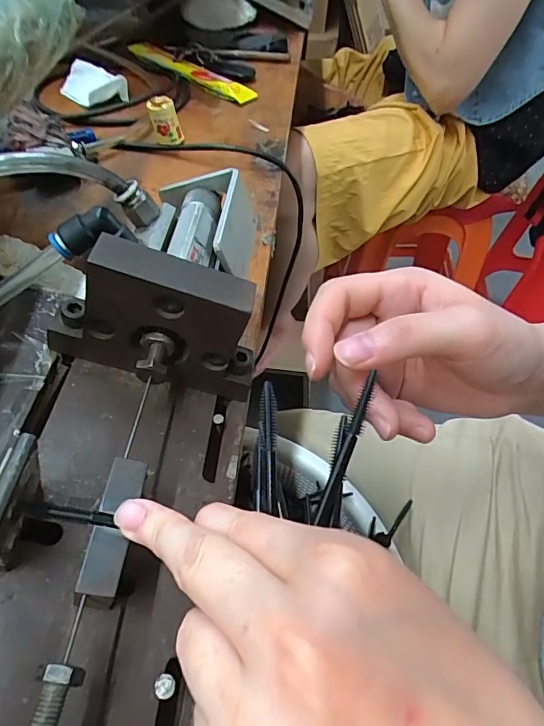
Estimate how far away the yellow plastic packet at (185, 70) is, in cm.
57.1
